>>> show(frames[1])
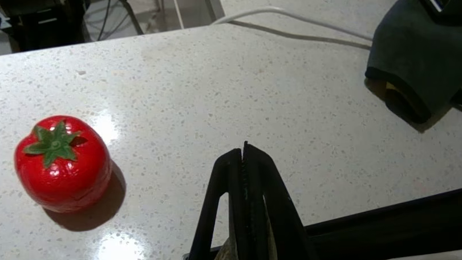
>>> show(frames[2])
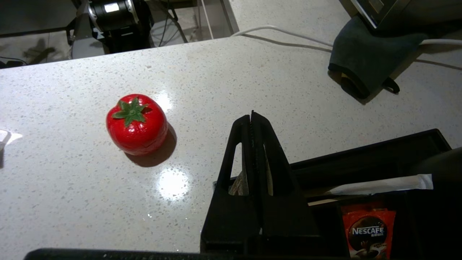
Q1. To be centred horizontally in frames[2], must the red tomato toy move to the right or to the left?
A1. Right.

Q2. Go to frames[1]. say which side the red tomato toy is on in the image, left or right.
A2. Left.

